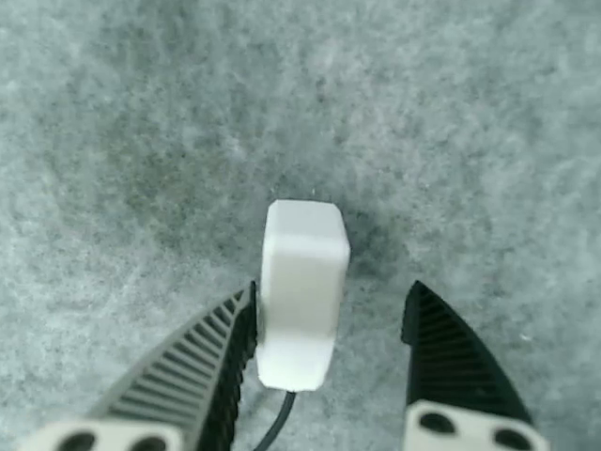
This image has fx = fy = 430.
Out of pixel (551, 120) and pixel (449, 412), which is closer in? pixel (449, 412)
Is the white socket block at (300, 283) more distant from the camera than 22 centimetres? no
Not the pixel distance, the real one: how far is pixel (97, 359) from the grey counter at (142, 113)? 8.9 centimetres
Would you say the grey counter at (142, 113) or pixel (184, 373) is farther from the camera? the grey counter at (142, 113)
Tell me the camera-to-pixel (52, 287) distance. 14.1 centimetres
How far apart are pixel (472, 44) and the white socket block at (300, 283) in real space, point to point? 7.2 centimetres
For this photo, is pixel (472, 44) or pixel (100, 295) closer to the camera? pixel (472, 44)
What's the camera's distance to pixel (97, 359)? 15.1 centimetres
